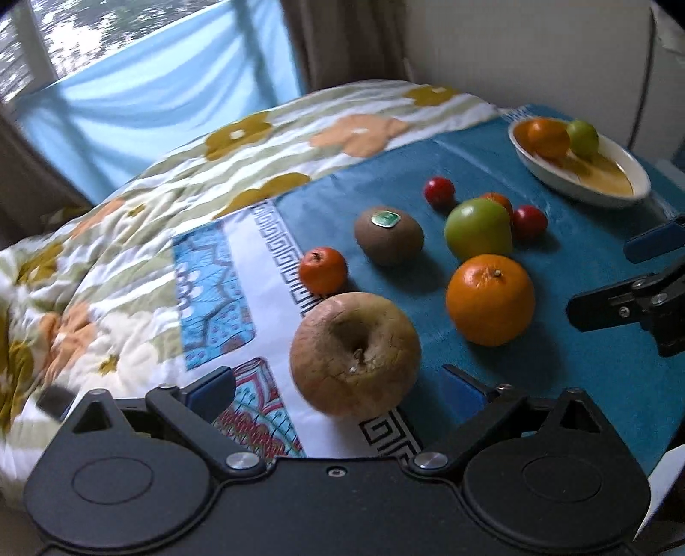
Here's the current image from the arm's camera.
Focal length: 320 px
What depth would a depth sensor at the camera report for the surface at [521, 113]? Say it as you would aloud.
Forty-one centimetres
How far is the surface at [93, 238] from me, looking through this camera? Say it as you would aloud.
Seventy-eight centimetres
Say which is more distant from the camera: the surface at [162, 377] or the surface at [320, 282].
The surface at [162, 377]
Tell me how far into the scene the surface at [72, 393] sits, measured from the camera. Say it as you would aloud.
Forty-seven centimetres
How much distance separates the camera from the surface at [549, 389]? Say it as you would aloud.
Seventeen centimetres
